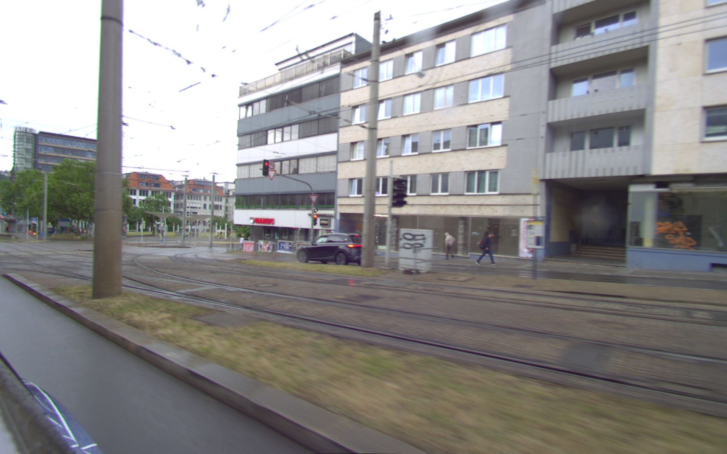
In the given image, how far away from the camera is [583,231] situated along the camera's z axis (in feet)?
83.8

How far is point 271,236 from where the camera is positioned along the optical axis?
38165mm

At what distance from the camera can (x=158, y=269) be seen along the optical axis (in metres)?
16.8

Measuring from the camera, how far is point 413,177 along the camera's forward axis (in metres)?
26.1

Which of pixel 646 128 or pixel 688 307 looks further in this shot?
pixel 646 128

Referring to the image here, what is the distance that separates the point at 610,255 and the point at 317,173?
21720 millimetres

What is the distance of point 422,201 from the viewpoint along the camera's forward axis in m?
25.1

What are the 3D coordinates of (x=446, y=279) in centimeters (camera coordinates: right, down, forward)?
(282, 166, 1198)

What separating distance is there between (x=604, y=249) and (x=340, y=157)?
19160mm

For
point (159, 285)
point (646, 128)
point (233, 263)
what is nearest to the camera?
point (159, 285)

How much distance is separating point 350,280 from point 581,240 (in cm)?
1804

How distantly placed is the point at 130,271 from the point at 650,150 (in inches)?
897

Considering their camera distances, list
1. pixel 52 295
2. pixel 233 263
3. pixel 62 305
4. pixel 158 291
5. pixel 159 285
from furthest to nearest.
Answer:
pixel 233 263 → pixel 159 285 → pixel 158 291 → pixel 52 295 → pixel 62 305

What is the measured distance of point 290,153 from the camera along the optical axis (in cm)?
3438

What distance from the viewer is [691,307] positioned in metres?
7.25

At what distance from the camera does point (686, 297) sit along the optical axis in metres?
7.95

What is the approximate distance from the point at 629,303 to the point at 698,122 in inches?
517

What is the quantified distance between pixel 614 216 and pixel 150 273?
31.9 m

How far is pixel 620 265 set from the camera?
18057 millimetres

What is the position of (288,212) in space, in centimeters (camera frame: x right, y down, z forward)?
(-632, -117, 3439)

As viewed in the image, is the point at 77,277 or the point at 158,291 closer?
the point at 158,291

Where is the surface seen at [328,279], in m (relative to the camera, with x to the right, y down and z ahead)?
(-0.98, 1.71, 12.48)

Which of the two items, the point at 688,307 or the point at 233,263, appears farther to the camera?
the point at 233,263
